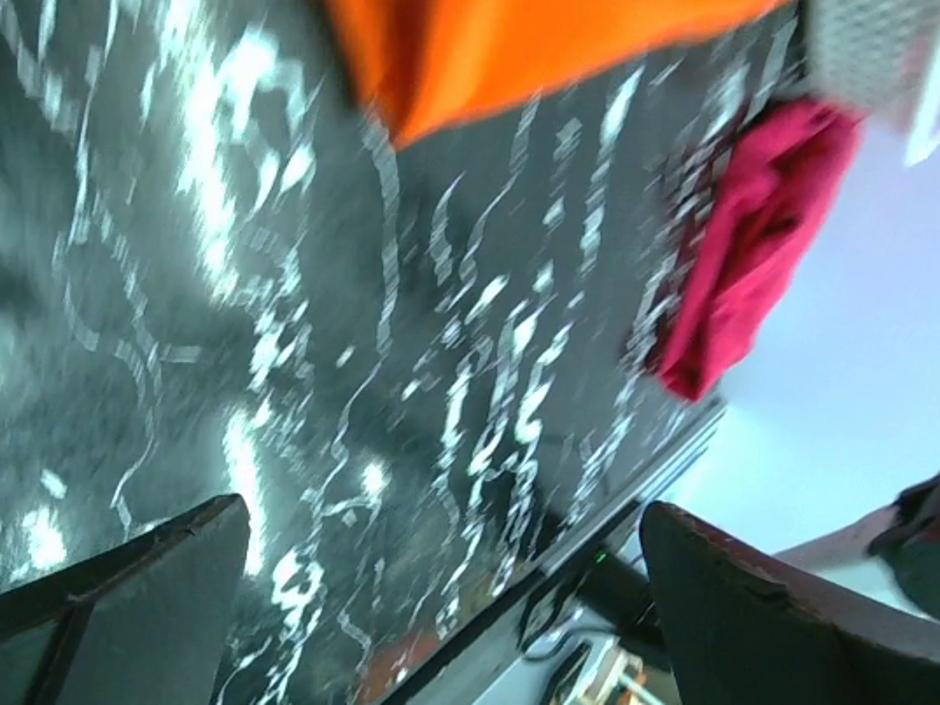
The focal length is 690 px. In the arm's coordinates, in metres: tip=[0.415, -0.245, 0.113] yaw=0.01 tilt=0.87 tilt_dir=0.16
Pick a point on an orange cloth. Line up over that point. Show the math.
Orange cloth: at (438, 62)
Going straight down, the gripper lands at: (196, 344)
Error right in the image ≈ 0.068 m
Error up in the image ≈ 0.066 m
Image right, in the arm's axes = (cos(yaw), sin(yaw)) = (cos(0.01), sin(0.01)) = (1.000, 0.010)
Image up, in the arm's axes = (-sin(yaw), cos(yaw)) = (-0.010, 1.000)
Move = error right × image right + error up × image up = 0.068 × (1.000, 0.010) + 0.066 × (-0.010, 1.000) = (0.067, 0.067) m
New position = tip + move = (0.415, -0.245) + (0.067, 0.067) = (0.482, -0.178) m
Length of the move = √(0.067² + 0.067²) = 0.095 m
Already lined up (within 0.02 m)? 0.095 ≥ 0.02, so no
